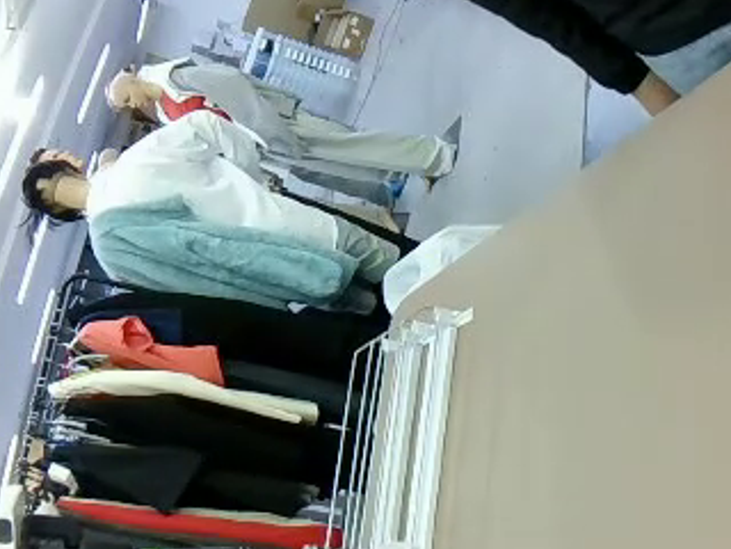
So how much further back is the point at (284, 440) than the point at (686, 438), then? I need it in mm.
Approx. 1017 millimetres.
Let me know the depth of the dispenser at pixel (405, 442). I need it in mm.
Approx. 1192 millimetres.
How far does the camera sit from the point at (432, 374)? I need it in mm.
Approx. 1150 millimetres.
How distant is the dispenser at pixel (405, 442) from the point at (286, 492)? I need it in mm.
Approx. 520 millimetres.
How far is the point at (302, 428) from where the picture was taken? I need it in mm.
Approx. 1651 millimetres.
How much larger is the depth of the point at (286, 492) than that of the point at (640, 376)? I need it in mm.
Approx. 934 millimetres.
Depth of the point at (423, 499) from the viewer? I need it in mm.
Approx. 1064 millimetres.
